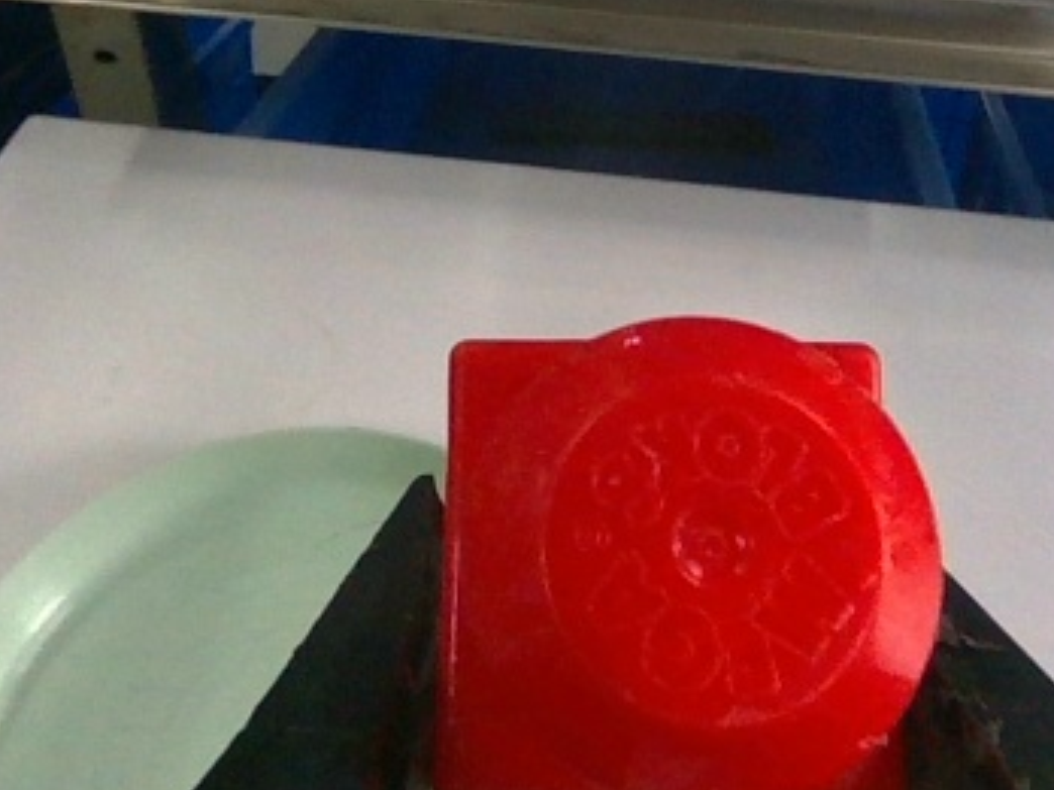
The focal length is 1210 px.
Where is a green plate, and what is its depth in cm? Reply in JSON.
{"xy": [116, 709], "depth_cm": 31.6}
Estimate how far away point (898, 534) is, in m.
0.071
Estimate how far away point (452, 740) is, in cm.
7.5
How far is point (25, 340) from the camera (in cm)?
42.1
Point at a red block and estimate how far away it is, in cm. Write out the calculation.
Pixel: (686, 555)
Edges: (442, 559), (941, 571)
Span in pixels = √((941 − 442)² + (571 − 559)²) = 499 px
True span ≈ 3.1 cm
Distance = focal length × true span / span in pixels = 1210 × 3.1 / 499 = 7.5 cm
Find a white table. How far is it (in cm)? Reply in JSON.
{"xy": [298, 283], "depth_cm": 44.5}
